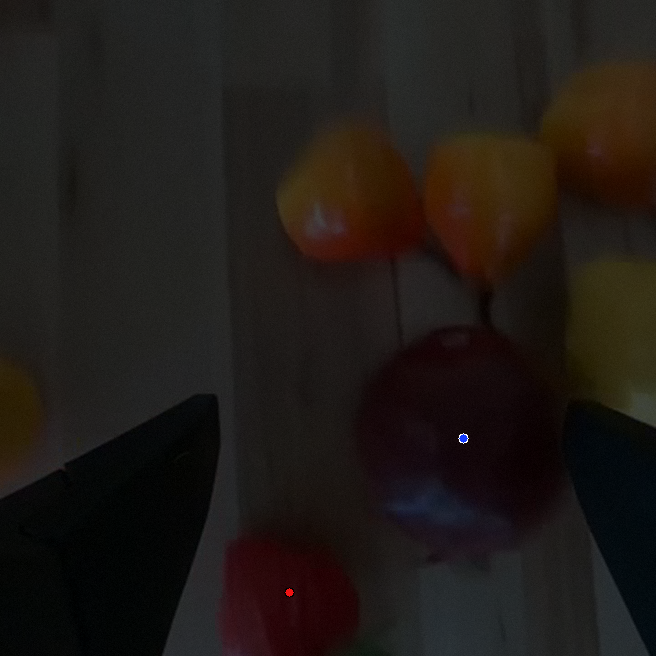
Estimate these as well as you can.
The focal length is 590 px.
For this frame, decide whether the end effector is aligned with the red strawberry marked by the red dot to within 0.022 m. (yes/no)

No

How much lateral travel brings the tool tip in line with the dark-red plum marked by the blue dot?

0.013 m to the right

